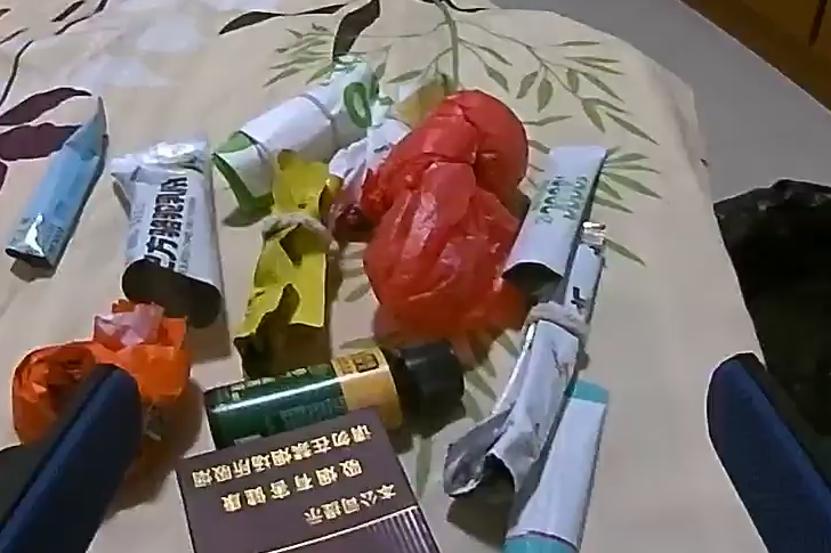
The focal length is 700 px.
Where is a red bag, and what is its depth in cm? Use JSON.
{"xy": [441, 195], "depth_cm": 21.2}
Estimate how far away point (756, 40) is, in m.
1.58
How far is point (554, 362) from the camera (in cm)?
18.8
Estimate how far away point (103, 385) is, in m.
0.10
